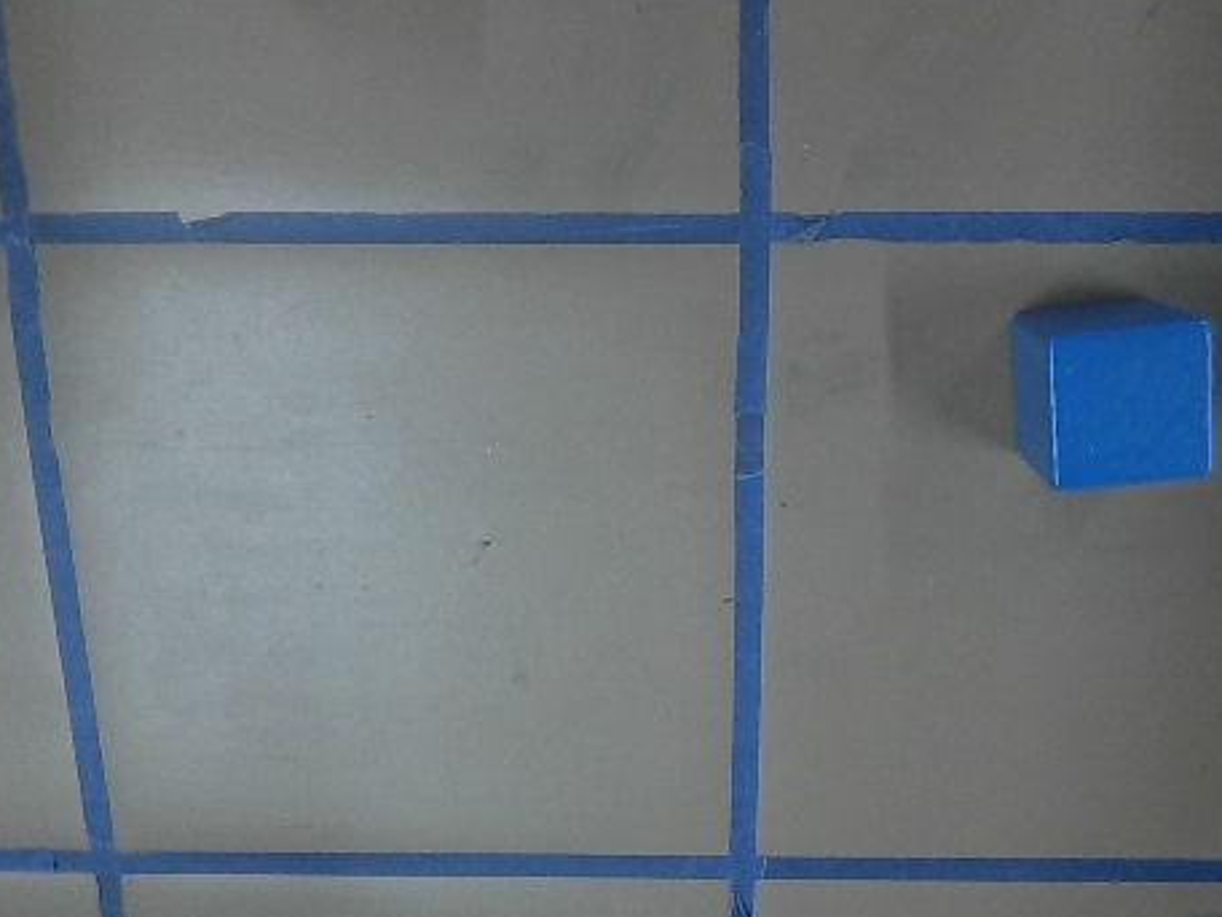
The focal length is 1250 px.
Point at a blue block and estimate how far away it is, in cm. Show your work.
Location: (1110, 374)
Opposite edges: (1016, 395), (1212, 395)
Size in the image = 1212 − 1016 = 196 px
Physical size ≈ 5.9 cm
Distance = focal length × physical size ÷ size in the image = 1250 × 5.9 ÷ 196 = 37.6 cm
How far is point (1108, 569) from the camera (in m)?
0.44
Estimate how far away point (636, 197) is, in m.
0.41
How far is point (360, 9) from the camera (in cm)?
39.2
